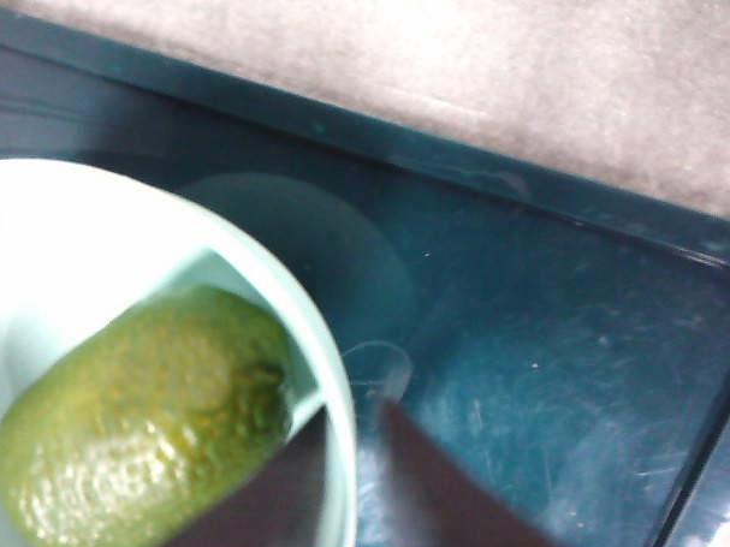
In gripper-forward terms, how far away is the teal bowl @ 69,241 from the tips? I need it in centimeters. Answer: About 2.8 centimeters.
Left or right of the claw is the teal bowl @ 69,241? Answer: Left.
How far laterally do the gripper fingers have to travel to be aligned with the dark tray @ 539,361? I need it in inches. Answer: Right 1.8 inches.
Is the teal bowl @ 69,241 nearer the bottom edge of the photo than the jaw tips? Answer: No.
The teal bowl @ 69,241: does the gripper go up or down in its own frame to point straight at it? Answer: Up.
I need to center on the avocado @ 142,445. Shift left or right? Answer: Left.
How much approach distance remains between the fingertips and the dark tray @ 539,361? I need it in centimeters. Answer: About 1.9 centimeters.
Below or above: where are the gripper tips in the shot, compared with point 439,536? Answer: Above.
